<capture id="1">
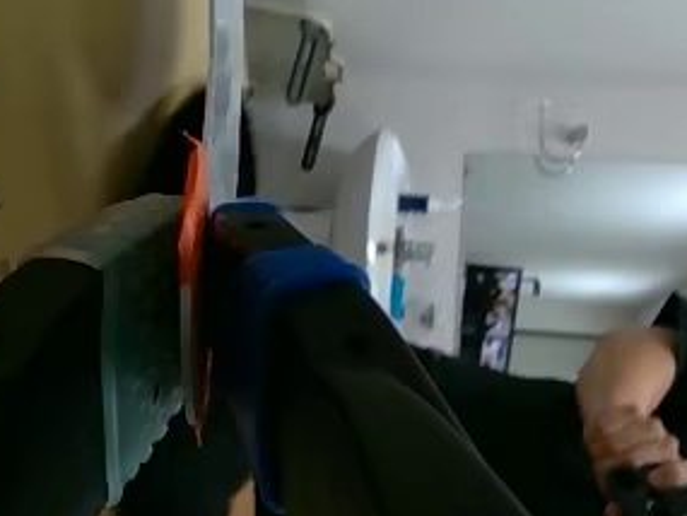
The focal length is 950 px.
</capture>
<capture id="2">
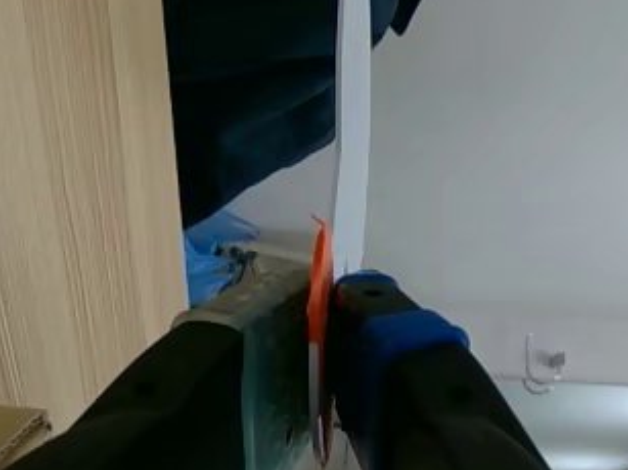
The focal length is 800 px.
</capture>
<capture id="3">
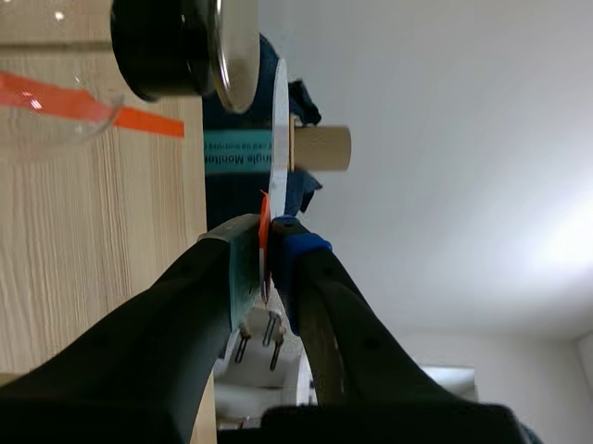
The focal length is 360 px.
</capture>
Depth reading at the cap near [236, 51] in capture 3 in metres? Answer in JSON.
{"value_m": 0.13}

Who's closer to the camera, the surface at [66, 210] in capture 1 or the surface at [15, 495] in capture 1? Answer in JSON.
{"value": "surface at [15, 495] in capture 1"}

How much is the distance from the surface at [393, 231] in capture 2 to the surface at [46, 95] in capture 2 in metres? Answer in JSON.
{"value_m": 1.82}

